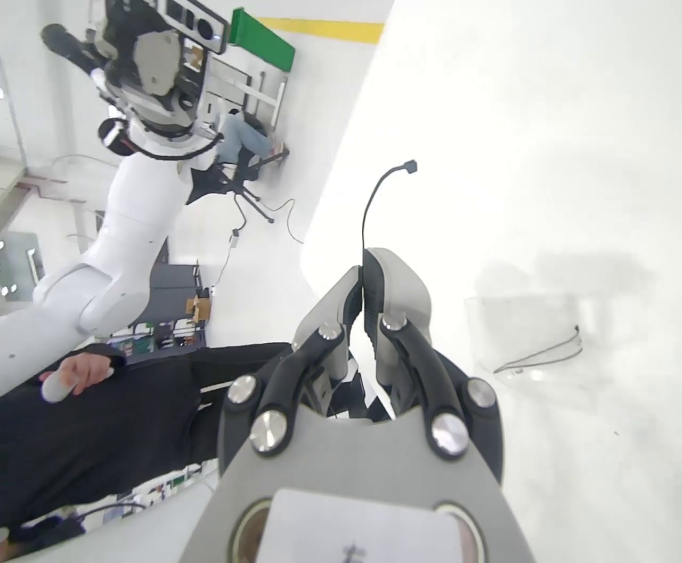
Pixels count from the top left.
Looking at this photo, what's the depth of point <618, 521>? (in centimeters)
about 19 centimeters

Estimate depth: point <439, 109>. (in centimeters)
about 33 centimeters

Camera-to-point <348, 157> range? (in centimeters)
about 47 centimeters

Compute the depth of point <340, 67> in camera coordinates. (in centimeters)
about 159 centimeters

